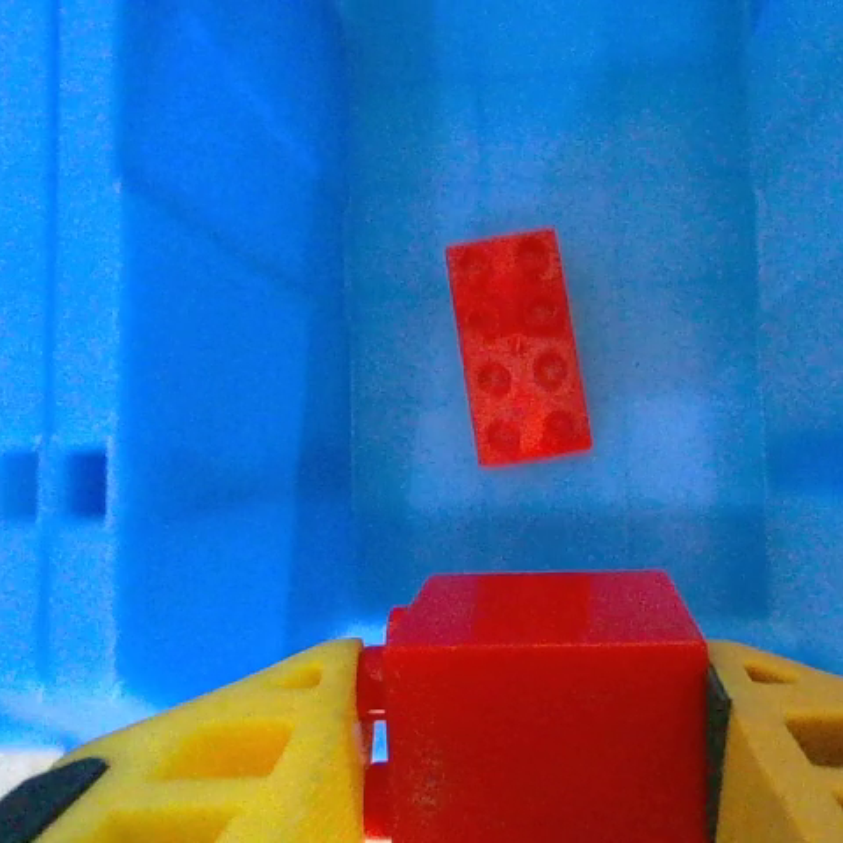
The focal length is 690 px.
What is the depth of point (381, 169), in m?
0.218
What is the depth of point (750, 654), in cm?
8.5
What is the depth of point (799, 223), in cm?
17.7
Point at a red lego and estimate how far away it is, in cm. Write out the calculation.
Position in the image: (508, 280)
Endpoints: (498, 237), (537, 459)
Apparent size = √((537 - 498)² + (459 - 237)²) = 225 px
True size ≈ 6.3 cm
Depth = focal length · true size / apparent size = 690 · 6.3 / 225 = 19.3 cm
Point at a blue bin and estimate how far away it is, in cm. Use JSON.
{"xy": [805, 197], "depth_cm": 17.4}
